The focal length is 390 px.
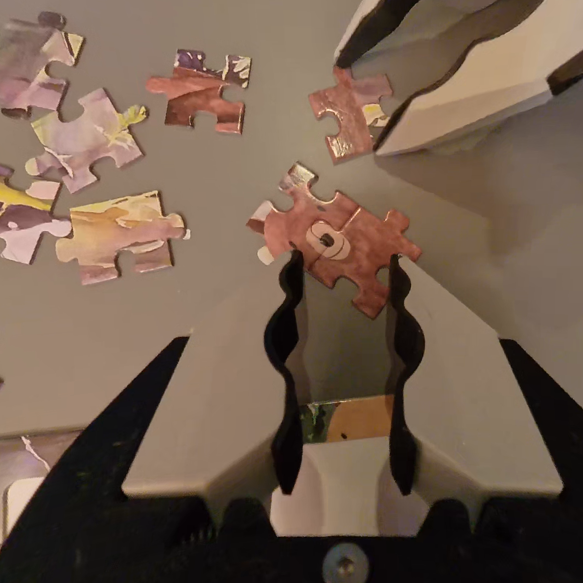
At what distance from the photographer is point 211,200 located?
16.5 centimetres

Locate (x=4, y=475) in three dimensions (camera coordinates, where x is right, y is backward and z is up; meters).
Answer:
(-0.098, -0.156, -0.065)

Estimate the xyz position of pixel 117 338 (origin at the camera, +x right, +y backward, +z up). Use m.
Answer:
(-0.062, -0.160, -0.018)

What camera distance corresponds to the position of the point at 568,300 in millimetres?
141

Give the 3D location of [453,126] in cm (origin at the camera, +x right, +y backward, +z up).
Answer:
(5.8, -13.2, 5.8)

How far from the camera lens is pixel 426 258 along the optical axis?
15.1 cm

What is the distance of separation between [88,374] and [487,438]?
0.468ft

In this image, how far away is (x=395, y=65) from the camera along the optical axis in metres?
0.17

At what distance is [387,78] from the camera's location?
0.539ft

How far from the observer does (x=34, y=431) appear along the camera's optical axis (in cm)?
15.8

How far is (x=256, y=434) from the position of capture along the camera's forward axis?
2.86 inches

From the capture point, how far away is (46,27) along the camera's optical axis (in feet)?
0.60

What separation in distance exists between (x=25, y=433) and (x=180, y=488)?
12.2 centimetres

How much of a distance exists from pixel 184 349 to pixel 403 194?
10.7 centimetres

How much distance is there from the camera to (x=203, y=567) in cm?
5.2
